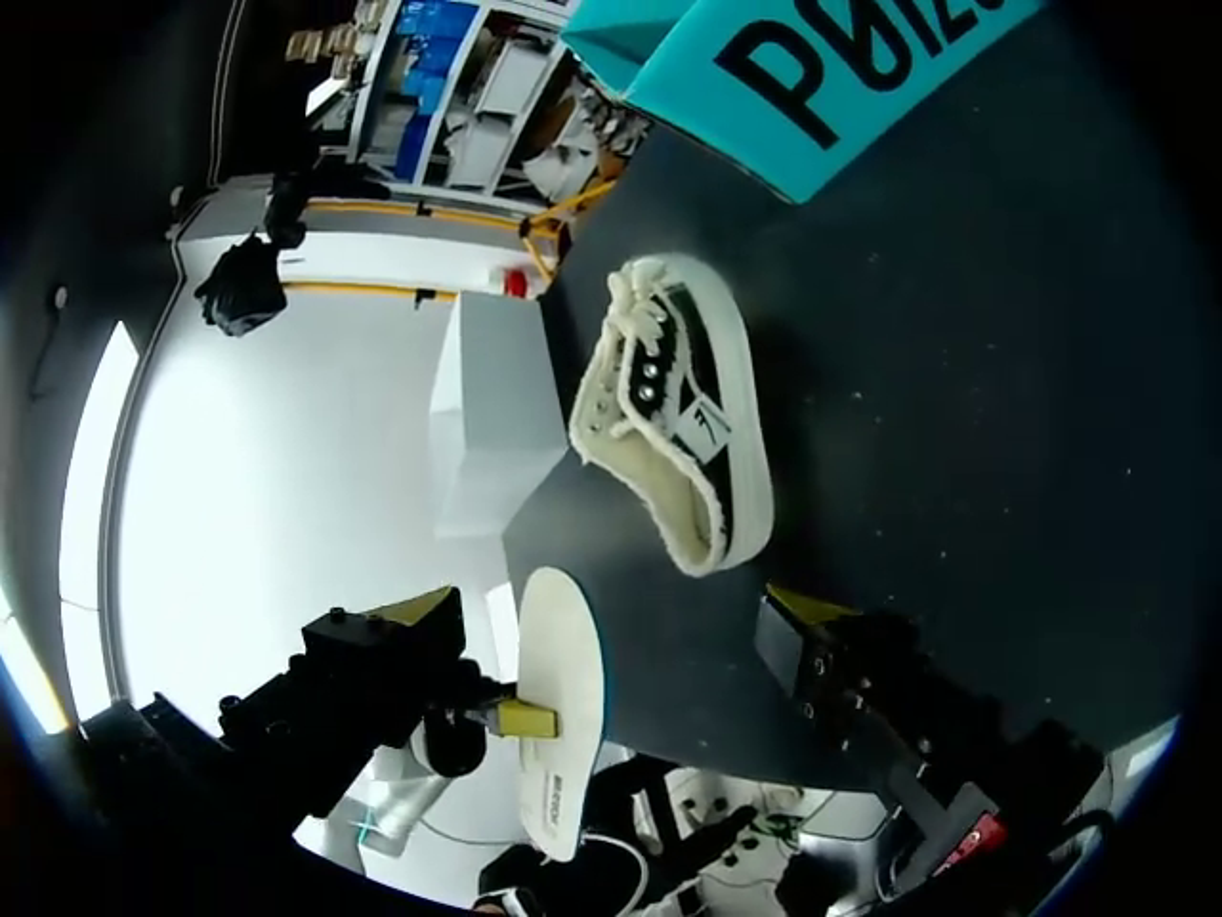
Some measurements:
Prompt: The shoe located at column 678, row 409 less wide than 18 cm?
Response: yes

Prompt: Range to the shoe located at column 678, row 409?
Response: 253 mm or so.

